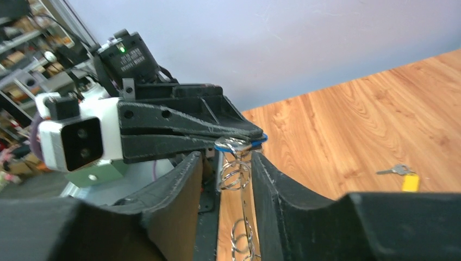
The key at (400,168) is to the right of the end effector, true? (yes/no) yes
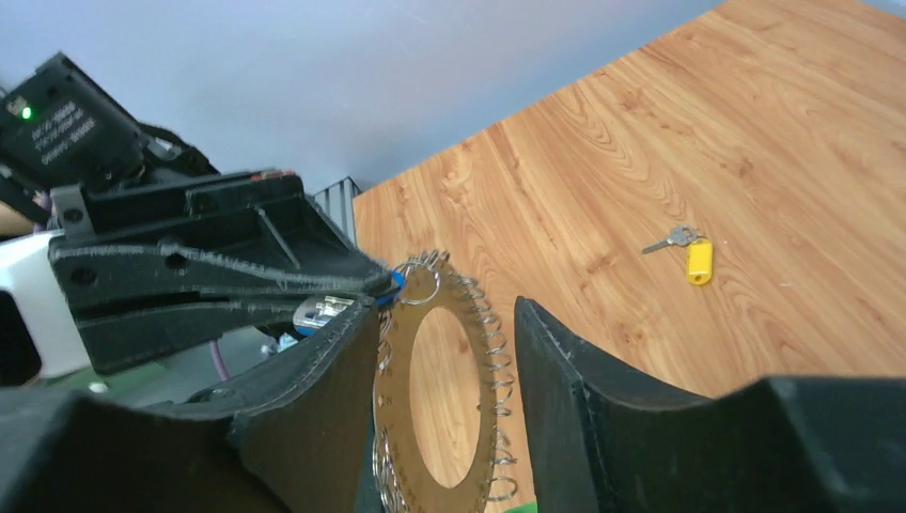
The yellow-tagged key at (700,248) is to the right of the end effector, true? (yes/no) yes
